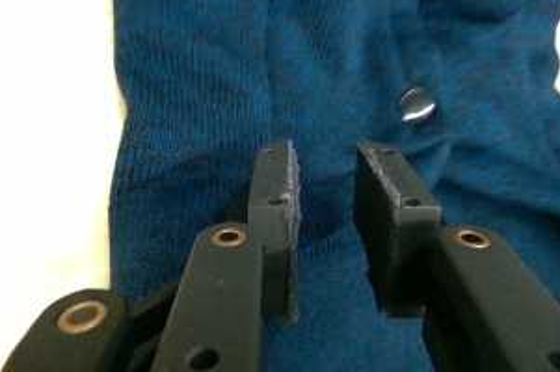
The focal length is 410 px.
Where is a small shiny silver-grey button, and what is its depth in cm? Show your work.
Pixel: (415, 103)
Edge pixels: (408, 90), (423, 120)
Size in the image = sqrt((423 - 408)^2 + (120 - 90)^2) = 34 px
Actual size: about 1.3 cm
Depth = focal length * actual size / size in the image = 410 * 1.3 / 34 = 15.7 cm
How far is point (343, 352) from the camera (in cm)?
10.5
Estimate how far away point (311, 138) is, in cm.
12.3
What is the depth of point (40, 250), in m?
0.104
